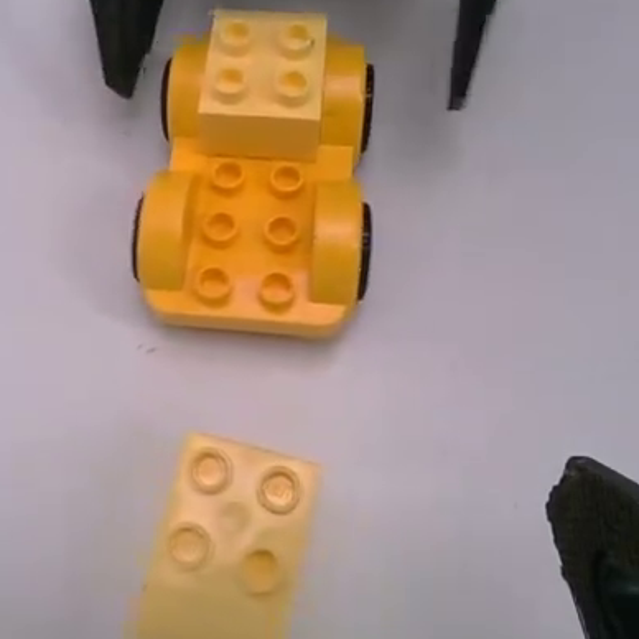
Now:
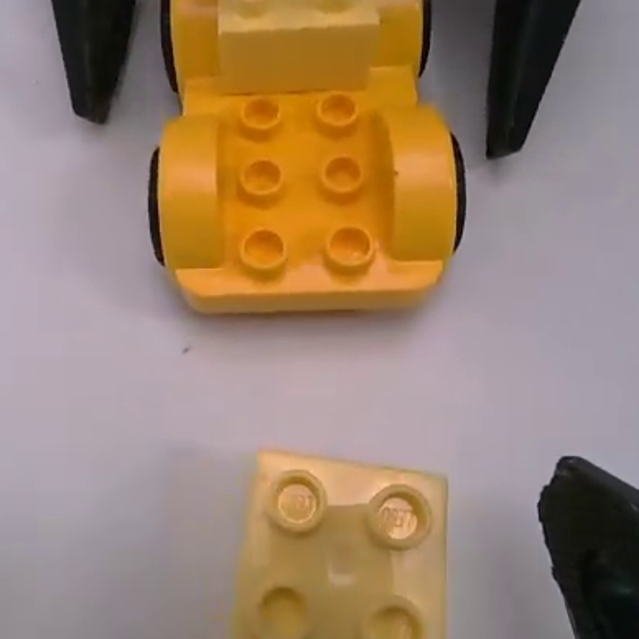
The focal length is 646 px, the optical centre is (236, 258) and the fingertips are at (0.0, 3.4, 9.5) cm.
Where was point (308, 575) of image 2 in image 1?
[210, 525]
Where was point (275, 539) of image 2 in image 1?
[189, 496]
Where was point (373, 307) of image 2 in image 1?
[293, 333]
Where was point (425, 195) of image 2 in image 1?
[336, 256]
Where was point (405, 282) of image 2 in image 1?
[317, 319]
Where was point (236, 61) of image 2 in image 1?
[211, 133]
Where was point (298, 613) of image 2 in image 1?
[199, 553]
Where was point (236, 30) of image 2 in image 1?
[212, 112]
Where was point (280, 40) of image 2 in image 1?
[245, 122]
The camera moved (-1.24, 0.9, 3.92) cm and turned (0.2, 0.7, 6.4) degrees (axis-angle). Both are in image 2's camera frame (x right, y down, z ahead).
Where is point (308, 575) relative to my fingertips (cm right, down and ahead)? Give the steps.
Match in image 1: (210, 525)
Lens distortion: small
With the camera's turn undone = (210, 525) rotated by (-0.2, -0.7, -6.4) degrees = (232, 529)
Parallax in x = 232 - 308 = -76 px
Pixels from centre = 232 - 236 = -4 px
Depth = (focal length · move right - pixels from centre · move ahead) / parallax = (646 · (-1.24) - (-4) · 3.92) / (-76) = (-801.04 - (-15.68)) / (-76) = -785.36 / (-76) = 10.3 cm
Right of the camera = (x - centre x) · depth / focal length = (308 - 236) · 10.3 / 646 = 1.1 cm
Down from the camera = (y - centre y) · depth / focal length = (575 - 258) · 10.3 / 646 = 5.1 cm
Offset = (right, down, depth) - fingertips = (1.1, 5.1, 10.3) - (0.0, 3.4, 9.5) = (1.1, 1.7, 0.8) cm
Would closing now pinch that exact spot? no
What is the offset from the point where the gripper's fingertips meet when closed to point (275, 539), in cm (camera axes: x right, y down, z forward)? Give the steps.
Match in image 1: (189, 496)
Lens distortion: small
With the camera's turn undone = (189, 496) rotated by (-0.2, -0.7, -6.4) degrees = (208, 503)
Parallax in x = 208 - 275 = -67 px
Pixels from centre = 208 - 236 = -28 px
Depth = (focal length · move right - pixels from centre · move ahead) / parallax = (646 · (-1.24) - (-28) · 3.92) / (-67) = (-801.04 - (-109.76)) / (-67) = -691.28 / (-67) = 10.3 cm
Right of the camera = (x - centre x) · depth / focal length = (275 - 236) · 10.3 / 646 = 0.6 cm
Down from the camera = (y - centre y) · depth / focal length = (539 - 258) · 10.3 / 646 = 4.5 cm
Offset = (right, down, depth) - fingertips = (0.6, 4.5, 10.3) - (0.0, 3.4, 9.5) = (0.6, 1.1, 0.8) cm
Would closing now pinch that exact spot? maybe
